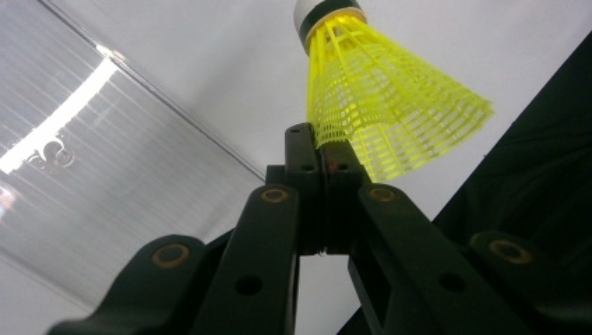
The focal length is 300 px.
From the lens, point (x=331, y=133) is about 0.109 metres away.
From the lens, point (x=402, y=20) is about 0.228 metres away.
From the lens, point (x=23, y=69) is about 0.188 metres away.
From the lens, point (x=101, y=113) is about 0.198 metres away.
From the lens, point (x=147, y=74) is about 0.201 metres away.
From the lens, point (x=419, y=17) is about 0.230 metres away.
